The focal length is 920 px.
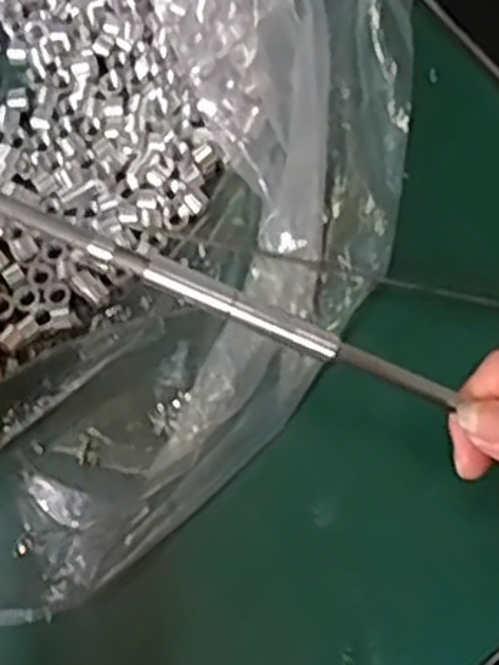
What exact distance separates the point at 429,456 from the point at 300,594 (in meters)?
0.079

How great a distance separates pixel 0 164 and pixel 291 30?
0.149m

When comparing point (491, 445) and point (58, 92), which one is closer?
point (491, 445)

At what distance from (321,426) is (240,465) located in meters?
0.040

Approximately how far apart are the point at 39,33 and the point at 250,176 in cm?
12.9

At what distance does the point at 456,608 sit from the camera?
384 mm

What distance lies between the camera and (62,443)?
39.9cm

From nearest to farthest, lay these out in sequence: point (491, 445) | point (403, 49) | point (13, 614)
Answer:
point (491, 445), point (13, 614), point (403, 49)

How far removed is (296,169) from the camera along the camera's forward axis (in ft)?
1.384

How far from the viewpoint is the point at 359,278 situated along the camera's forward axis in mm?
416

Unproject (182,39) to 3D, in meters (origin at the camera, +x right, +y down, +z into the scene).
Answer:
(-0.031, -0.139, 0.430)

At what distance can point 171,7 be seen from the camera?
1.415ft

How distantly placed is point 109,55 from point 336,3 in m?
0.111

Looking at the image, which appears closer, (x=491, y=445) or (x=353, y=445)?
(x=491, y=445)

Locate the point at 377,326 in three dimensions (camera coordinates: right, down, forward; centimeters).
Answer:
(5.8, -0.3, 42.6)

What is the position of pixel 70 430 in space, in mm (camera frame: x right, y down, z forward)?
(-78, 43, 402)

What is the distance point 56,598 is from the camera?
38.1cm

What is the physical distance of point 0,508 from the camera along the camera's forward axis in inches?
15.34

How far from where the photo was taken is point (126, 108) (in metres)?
0.428

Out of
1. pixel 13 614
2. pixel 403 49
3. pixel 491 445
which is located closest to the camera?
pixel 491 445

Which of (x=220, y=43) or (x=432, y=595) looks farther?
(x=220, y=43)

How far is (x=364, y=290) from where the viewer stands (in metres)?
0.417
